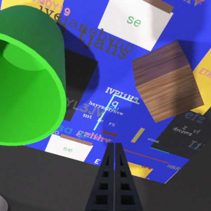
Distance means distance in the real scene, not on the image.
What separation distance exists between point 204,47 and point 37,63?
0.141 metres

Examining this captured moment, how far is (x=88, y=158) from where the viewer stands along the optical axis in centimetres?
29.1

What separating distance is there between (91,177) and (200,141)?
0.144m

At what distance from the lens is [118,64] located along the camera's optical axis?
0.210 m

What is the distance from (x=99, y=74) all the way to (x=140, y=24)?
56 millimetres

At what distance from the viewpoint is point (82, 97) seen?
9.17 inches

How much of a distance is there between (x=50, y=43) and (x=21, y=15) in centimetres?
2.7

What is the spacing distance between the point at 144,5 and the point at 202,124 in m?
0.141

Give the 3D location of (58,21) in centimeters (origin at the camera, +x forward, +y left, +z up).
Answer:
(18.7, 3.6, 6.5)

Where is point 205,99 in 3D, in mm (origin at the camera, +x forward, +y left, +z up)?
(233, -98, 5)

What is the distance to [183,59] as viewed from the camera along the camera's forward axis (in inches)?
6.72

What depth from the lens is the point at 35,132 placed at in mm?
163

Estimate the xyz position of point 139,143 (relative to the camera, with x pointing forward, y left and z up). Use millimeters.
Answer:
(273, -39, -43)

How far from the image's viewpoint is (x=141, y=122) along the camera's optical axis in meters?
0.253

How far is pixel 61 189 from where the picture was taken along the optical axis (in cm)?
33.4

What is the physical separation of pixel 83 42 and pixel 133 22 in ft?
0.142

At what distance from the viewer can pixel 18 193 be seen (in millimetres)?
342

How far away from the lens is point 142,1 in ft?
0.580
